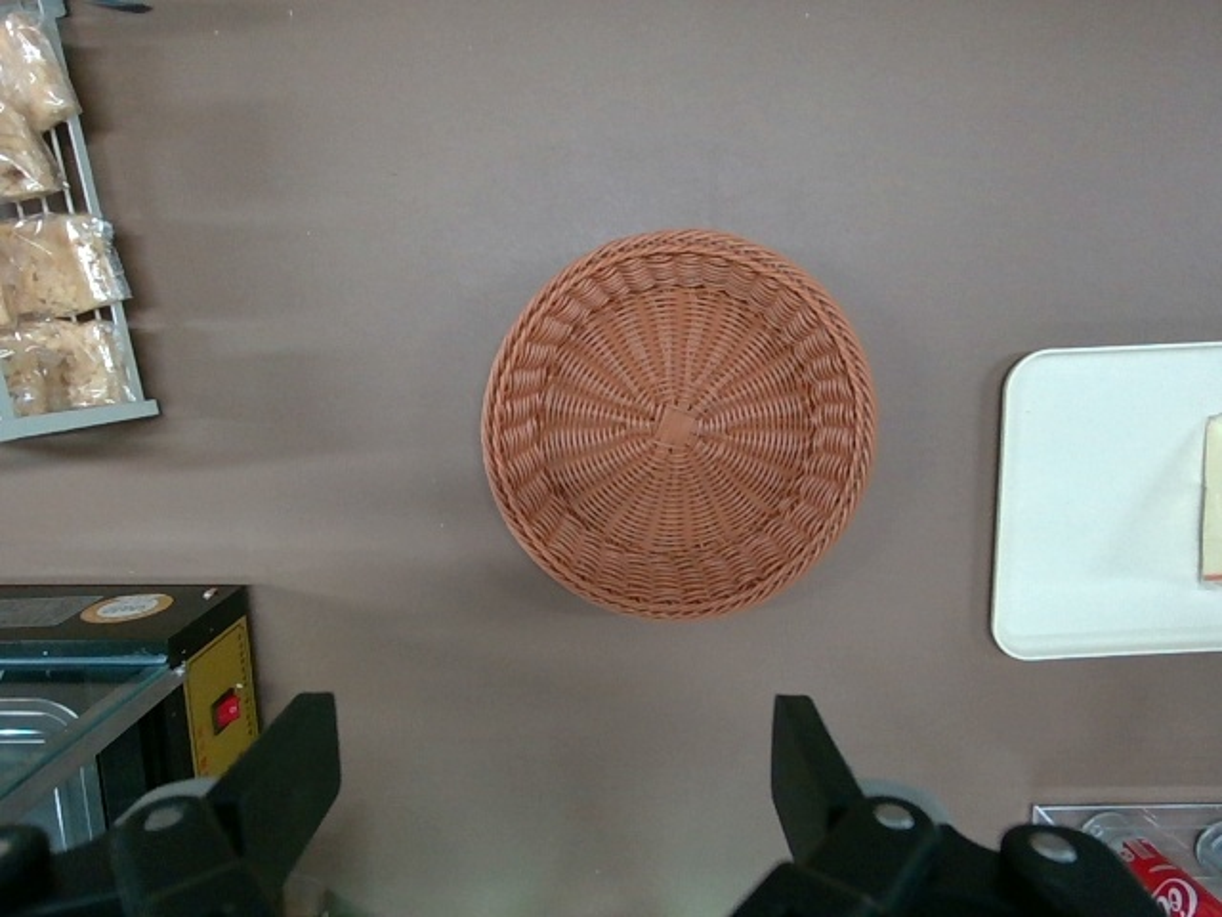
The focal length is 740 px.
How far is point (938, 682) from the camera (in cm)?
65.0
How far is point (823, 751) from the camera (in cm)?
12.2
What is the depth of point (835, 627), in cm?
64.0
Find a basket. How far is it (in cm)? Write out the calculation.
Location: (680, 396)
Opposite edges: (484, 424), (873, 424)
Size in the image = 873 - 484 = 389 px
Real size ~ 28.8 cm
Depth = focal length * real size / size in the image = 740 * 28.8 / 389 = 54.8 cm
